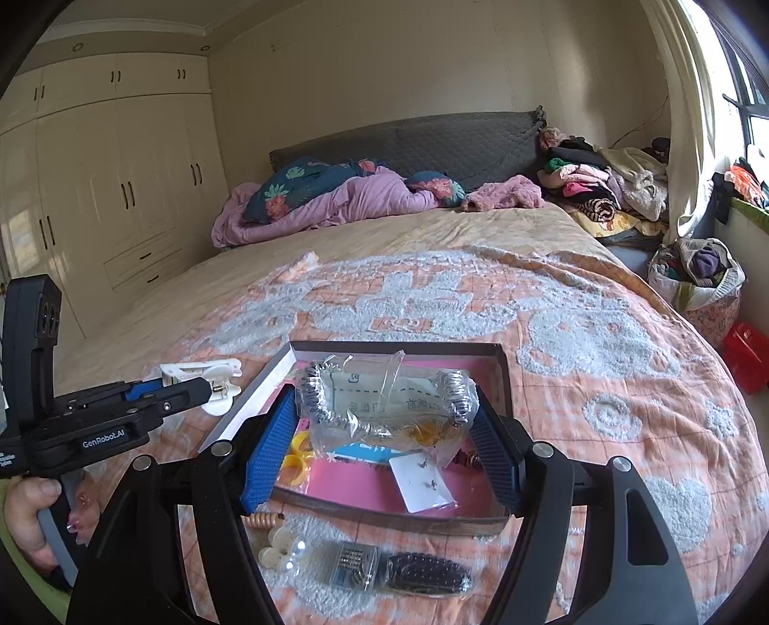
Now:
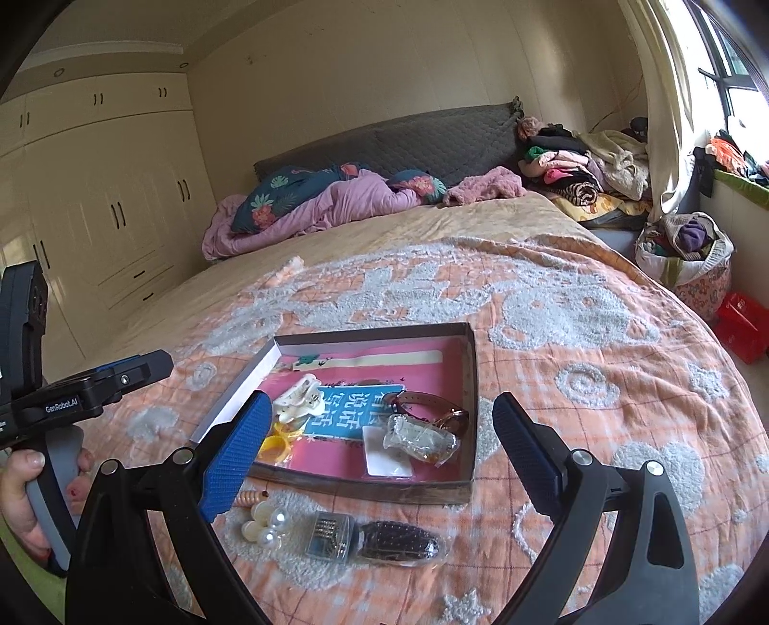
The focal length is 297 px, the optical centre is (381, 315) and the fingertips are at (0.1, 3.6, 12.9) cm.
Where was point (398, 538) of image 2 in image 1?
[428, 570]
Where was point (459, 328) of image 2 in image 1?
[490, 348]
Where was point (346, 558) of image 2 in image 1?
[371, 589]
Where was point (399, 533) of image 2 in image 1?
[429, 566]
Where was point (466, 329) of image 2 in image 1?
[497, 350]
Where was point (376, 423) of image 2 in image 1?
[402, 446]
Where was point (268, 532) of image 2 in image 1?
[288, 561]
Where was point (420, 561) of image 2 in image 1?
[451, 594]
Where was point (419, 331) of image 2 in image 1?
[447, 349]
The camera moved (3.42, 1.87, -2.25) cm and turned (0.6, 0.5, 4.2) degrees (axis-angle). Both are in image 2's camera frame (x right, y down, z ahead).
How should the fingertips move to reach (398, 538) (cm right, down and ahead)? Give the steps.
In image 1: (428, 570)
Lens distortion: too large to triangulate
Depth: about 17.1 cm
Right of the camera: about 1.2 cm
Down from the camera: about 16.2 cm
Offset = (right, down, depth) - fingertips = (1.2, 16.2, 17.1) - (0.1, 3.6, 12.9) = (1.1, 12.6, 4.2) cm
Between the fingers? no
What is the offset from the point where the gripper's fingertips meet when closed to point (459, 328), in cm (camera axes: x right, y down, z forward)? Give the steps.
In image 1: (490, 348)
Lens distortion: too large to triangulate
Depth: about 37.3 cm
Right of the camera: about 10.0 cm
Down from the camera: about 1.6 cm
Offset = (right, down, depth) - fingertips = (10.0, 1.6, 37.3) - (0.1, 3.6, 12.9) = (9.9, -2.0, 24.4) cm
Between the fingers? no
